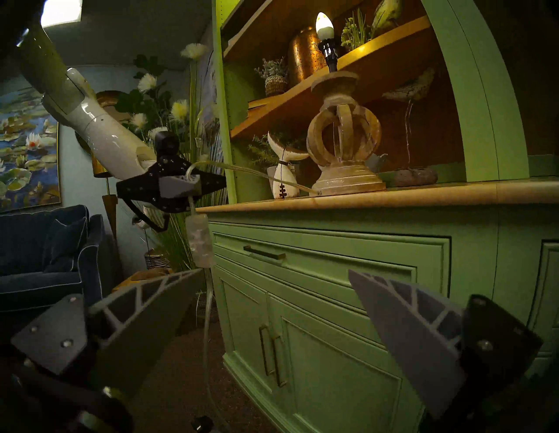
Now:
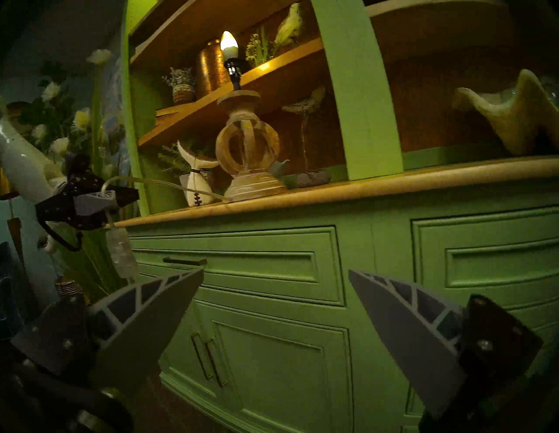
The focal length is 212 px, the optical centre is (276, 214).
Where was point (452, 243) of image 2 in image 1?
out of view
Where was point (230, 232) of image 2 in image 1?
[314, 229]
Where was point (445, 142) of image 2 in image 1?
[558, 150]
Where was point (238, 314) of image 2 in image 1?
[311, 319]
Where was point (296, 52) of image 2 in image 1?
[399, 30]
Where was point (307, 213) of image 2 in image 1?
[415, 218]
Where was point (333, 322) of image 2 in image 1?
hidden
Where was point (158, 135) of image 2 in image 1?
[250, 126]
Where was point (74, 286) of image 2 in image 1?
[162, 259]
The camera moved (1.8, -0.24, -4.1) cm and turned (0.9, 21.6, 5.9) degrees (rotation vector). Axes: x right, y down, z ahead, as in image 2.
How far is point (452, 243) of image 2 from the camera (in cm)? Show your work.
Same point in image 1: out of view, so can't triangulate
Depth: about 24.1 cm
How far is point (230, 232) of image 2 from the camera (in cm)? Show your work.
Same point in image 1: (314, 229)
Lens distortion: small
With the camera's turn undone = (314, 229) rotated by (-0.9, -21.6, -5.9) degrees = (235, 233)
Shift in x = 235 - 230 = 5 px, too small to triangulate
Depth: about 42.6 cm
